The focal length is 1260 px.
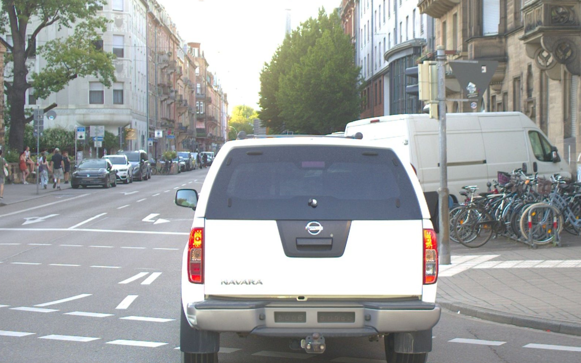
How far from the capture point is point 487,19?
4504 cm

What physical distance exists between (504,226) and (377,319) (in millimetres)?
13810

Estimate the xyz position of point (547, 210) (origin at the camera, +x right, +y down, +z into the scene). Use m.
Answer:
(4.30, 0.48, 21.15)

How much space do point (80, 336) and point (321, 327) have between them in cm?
364

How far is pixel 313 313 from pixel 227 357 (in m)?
0.92

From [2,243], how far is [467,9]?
33.2m

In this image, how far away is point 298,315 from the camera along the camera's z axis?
27.2 feet

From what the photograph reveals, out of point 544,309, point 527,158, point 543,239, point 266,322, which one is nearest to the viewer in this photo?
point 266,322

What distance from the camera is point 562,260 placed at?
1834 centimetres

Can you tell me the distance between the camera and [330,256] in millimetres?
8330

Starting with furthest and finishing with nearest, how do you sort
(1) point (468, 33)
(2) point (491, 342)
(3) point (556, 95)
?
1. (1) point (468, 33)
2. (3) point (556, 95)
3. (2) point (491, 342)

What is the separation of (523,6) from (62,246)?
80.8 ft

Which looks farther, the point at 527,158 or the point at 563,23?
the point at 563,23

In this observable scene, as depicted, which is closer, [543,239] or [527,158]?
[543,239]

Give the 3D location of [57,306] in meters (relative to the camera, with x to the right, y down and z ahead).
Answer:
(-2.55, 1.36, 13.83)

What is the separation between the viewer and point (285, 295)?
828cm

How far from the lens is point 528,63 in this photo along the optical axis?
42.4 meters

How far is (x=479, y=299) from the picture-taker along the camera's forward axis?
14.5m

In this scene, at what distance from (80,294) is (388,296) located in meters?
7.39

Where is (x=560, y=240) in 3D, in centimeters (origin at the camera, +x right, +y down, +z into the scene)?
(455, 98, 2126)

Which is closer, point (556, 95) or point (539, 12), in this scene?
point (539, 12)

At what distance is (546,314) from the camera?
12713 millimetres

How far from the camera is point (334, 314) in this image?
27.2ft
